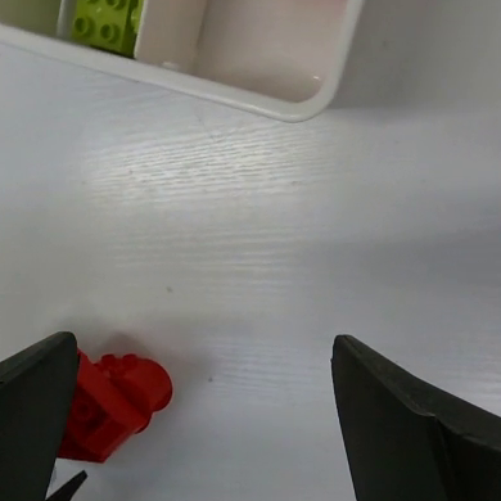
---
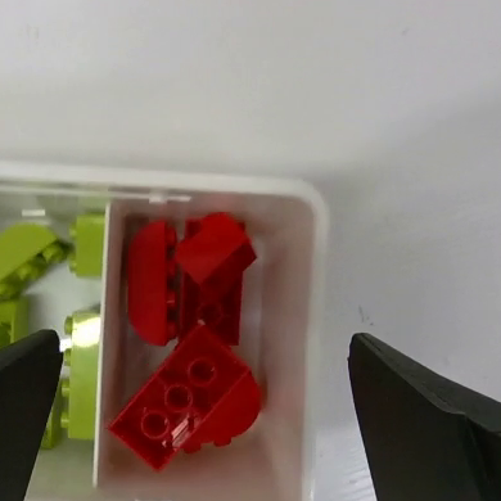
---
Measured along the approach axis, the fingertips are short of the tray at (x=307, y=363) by 0.8 inches.
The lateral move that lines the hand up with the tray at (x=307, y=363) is 1.5 inches to the right.
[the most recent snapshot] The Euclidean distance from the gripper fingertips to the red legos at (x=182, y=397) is 2.9 inches.
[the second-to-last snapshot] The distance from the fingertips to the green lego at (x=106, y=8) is 7.9 inches.
